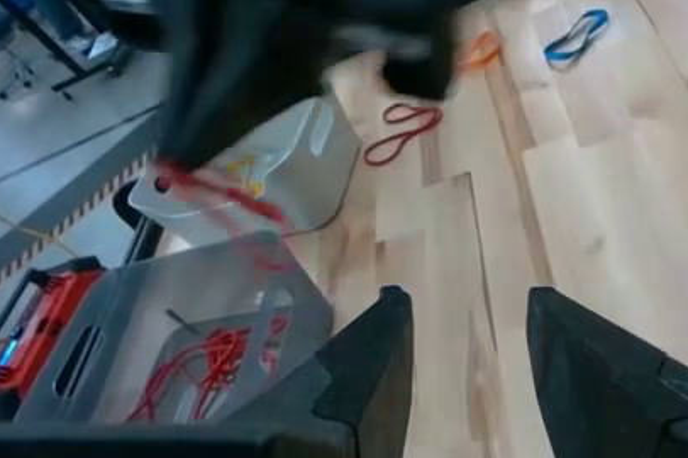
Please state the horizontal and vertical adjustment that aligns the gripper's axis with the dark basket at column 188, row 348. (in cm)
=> Left 20.6 centimeters / down 20.7 centimeters.
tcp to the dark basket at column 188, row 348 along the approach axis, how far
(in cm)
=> 29.5 centimeters.
